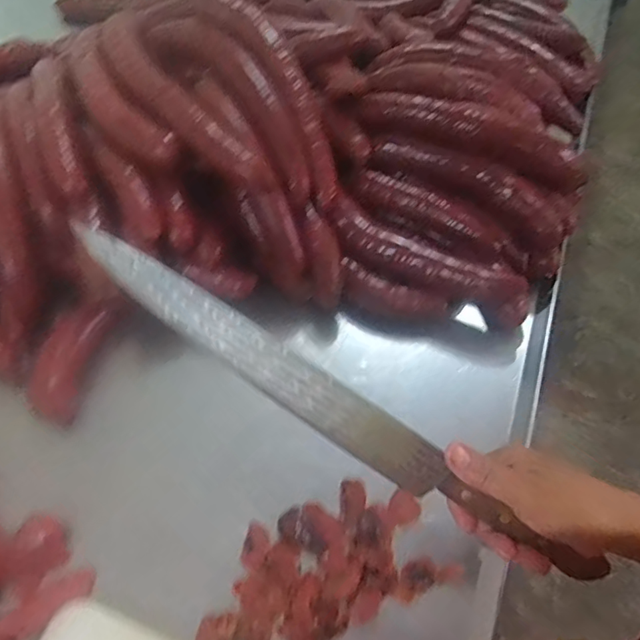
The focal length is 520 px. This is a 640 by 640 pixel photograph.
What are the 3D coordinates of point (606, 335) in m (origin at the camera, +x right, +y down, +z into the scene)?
(0.889, 0.049, 1.618)

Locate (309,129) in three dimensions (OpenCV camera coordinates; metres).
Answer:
(-0.011, -0.195, 0.534)

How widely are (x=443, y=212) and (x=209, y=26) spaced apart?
0.32 m

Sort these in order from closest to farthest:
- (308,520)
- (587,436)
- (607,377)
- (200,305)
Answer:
(200,305)
(308,520)
(587,436)
(607,377)

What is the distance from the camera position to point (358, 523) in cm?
44.7

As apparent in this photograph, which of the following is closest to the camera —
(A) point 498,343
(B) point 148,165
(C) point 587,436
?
(B) point 148,165

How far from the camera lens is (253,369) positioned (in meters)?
0.34

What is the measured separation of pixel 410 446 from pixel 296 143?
0.33m

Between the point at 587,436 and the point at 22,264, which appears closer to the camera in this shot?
the point at 22,264

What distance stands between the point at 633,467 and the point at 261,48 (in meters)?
1.34

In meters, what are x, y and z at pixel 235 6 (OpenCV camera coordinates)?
(-0.091, -0.337, 0.562)

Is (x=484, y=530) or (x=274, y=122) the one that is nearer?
(x=484, y=530)

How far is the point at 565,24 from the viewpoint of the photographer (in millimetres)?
786

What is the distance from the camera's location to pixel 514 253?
577mm

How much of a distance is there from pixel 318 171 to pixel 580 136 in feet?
1.38

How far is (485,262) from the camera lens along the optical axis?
1.864 feet

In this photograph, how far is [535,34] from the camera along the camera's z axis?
818 millimetres

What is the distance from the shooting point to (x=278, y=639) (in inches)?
16.14

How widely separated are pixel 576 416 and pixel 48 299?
4.700 ft

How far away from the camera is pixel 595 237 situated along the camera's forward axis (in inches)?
72.67

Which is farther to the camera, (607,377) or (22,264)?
(607,377)

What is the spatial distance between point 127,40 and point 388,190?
0.34 m

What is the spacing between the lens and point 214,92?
0.53m
